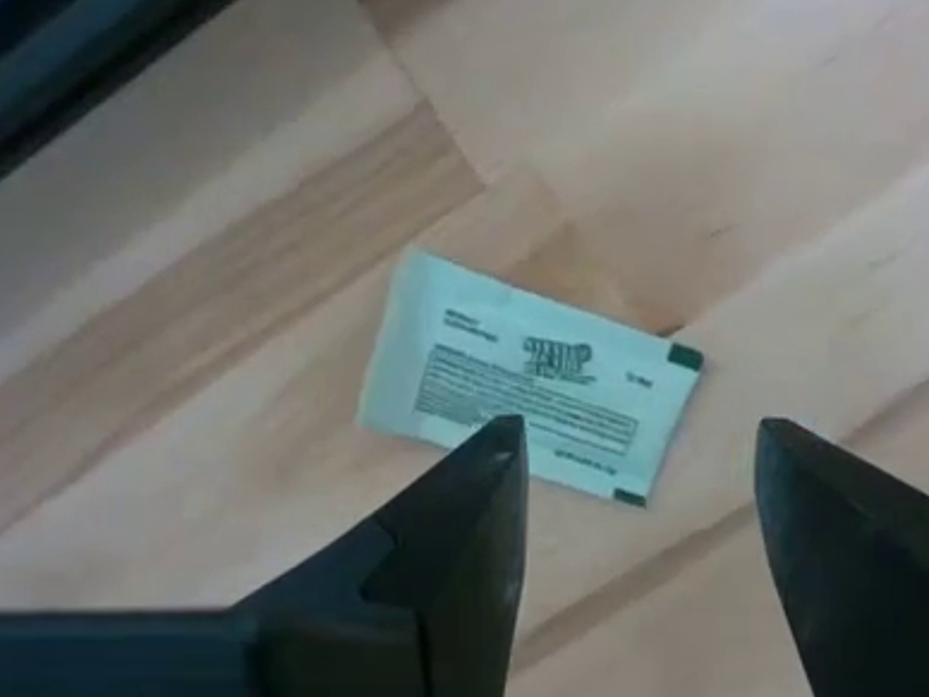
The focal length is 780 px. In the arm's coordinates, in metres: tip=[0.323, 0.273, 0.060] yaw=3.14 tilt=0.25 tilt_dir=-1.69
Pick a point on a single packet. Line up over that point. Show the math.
Single packet: pixel (530, 382)
Where the gripper would land: (620, 391)
Error right in the picture ~ -0.017 m
Error up in the picture ~ 0.002 m
Picture right, in the arm's axes = (cos(yaw), sin(yaw)) = (cos(3.14), sin(3.14)) = (-1.000, 0.002)
Picture up, in the arm's axes = (-sin(yaw), cos(yaw)) = (-0.002, -1.000)
Move = error right * picture right + error up * picture up = -0.017 * (-1.000, 0.002) + 0.002 * (-0.002, -1.000) = (0.017, -0.002) m
Target = tip + move = (0.323, 0.273) + (0.017, -0.002) = (0.340, 0.271) m
Length of the move = sqrt(0.017**2 + (-0.002)**2) = 0.017 m
Lined up already (within 0.02 m)? 0.017 < 0.02, so yes
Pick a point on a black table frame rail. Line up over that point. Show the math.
Black table frame rail: pixel (17, 46)
Where the gripper would land: (620, 391)
Error right in the picture ~ -0.098 m
Error up in the picture ~ 0.061 m
Picture right, in the arm's axes = (cos(yaw), sin(yaw)) = (cos(3.14), sin(3.14)) = (-1.000, 0.002)
Picture up, in the arm's axes = (-sin(yaw), cos(yaw)) = (-0.002, -1.000)
Move = error right * picture right + error up * picture up = -0.098 * (-1.000, 0.002) + 0.061 * (-0.002, -1.000) = (0.098, -0.061) m
Target = tip + move = (0.323, 0.273) + (0.098, -0.061) = (0.421, 0.212) m
Length of the move = sqrt(0.098**2 + (-0.061)**2) = 0.115 m
Lined up already (within 0.02 m)? 0.115 >= 0.02, so no
